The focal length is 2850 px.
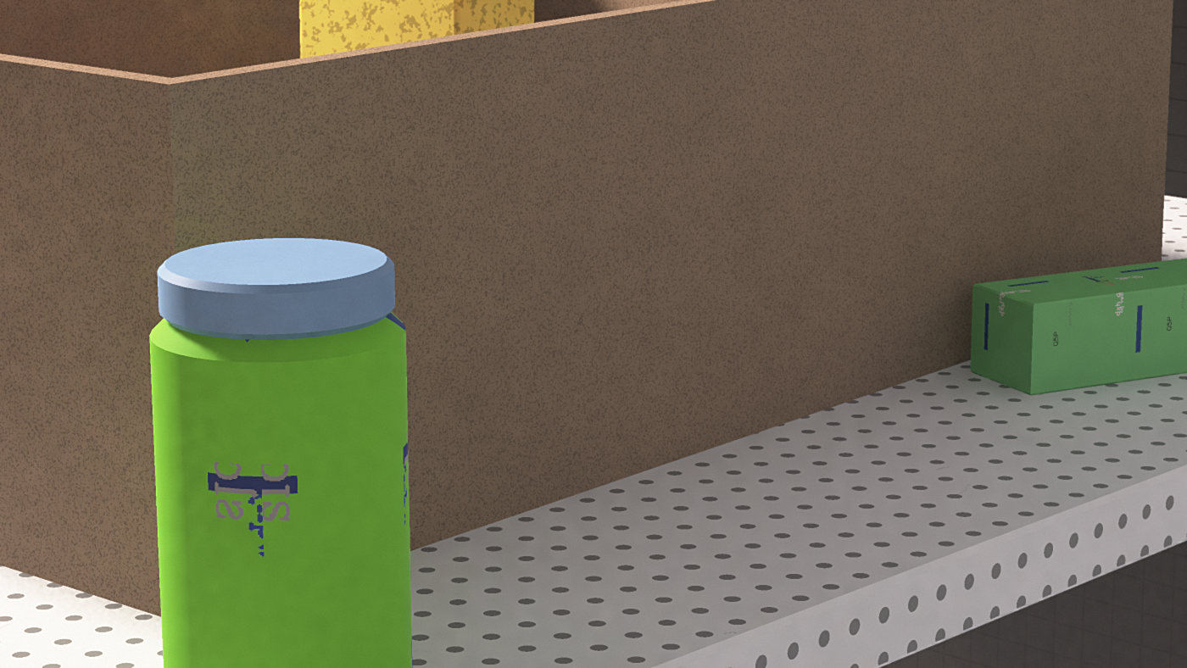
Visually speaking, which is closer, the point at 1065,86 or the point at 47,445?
the point at 47,445

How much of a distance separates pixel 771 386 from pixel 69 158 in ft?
1.078

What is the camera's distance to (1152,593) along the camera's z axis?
1.620 m

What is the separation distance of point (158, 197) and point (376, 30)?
1.493 ft

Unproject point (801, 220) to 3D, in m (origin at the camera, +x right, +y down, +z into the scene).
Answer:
(0.081, -0.044, 1.102)

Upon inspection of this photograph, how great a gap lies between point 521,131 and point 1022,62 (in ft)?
1.040

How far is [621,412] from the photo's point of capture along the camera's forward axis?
1035 millimetres

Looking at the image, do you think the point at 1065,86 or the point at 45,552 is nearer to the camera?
the point at 45,552

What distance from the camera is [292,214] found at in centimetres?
89.3

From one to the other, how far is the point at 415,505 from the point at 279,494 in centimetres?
19.7

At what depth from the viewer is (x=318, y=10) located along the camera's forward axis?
1.321 metres

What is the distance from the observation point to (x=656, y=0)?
1.483m

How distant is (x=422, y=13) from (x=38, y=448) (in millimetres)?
422

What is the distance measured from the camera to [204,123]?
860mm

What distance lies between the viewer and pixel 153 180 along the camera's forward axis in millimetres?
859

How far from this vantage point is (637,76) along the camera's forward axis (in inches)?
39.87

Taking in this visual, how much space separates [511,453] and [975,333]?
0.271 m

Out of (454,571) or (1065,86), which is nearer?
(454,571)

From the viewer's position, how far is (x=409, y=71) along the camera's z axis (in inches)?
36.36

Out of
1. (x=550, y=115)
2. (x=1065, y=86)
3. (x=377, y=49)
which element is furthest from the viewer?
(x=1065, y=86)

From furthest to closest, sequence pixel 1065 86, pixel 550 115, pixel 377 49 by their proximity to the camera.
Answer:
pixel 1065 86
pixel 550 115
pixel 377 49

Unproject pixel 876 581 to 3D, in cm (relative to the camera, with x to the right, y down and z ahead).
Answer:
(9.2, 8.1, 92.6)

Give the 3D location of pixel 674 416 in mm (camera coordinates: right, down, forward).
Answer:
(30, 31, 1059)
